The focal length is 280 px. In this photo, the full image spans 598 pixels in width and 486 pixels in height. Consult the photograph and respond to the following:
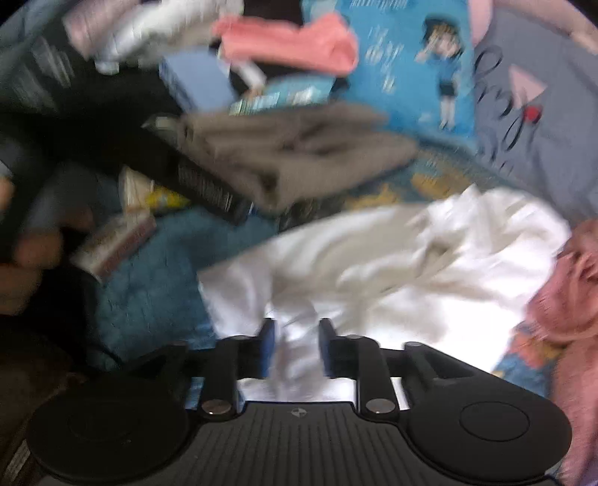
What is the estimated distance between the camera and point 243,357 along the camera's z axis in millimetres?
89

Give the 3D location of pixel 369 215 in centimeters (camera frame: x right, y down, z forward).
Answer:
(6.9, -4.6, 27.3)

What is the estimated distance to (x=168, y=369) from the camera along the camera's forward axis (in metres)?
0.07

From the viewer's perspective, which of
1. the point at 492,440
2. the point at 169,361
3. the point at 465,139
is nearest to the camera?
the point at 492,440

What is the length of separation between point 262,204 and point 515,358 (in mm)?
291

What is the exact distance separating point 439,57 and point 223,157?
0.51 meters

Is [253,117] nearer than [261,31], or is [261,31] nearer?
[253,117]

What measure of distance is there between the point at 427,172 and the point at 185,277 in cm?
41.5

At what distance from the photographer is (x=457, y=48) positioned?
1.291 ft

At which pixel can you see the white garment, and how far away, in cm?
(392, 269), 22.2 cm

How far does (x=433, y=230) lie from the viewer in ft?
0.86

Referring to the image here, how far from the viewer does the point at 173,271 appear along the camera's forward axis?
23.1 centimetres

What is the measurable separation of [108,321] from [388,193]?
35.7 centimetres

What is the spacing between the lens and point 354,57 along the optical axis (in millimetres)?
446

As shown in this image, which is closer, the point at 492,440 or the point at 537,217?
the point at 492,440

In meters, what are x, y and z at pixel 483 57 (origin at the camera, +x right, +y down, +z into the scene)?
(0.437, -0.484, 0.416)

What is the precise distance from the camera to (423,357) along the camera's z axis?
77mm

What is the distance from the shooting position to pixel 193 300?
0.701 ft
